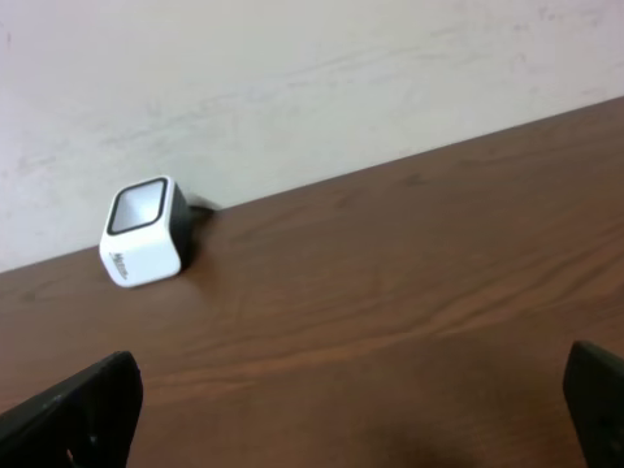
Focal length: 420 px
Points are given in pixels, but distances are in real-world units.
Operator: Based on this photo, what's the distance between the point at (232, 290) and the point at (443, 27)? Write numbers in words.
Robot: Four hundred one millimetres.
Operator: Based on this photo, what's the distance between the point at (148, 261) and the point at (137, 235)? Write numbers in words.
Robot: Thirty-two millimetres.
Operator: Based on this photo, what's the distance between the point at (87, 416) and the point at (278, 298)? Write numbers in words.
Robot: Three hundred twenty-seven millimetres.
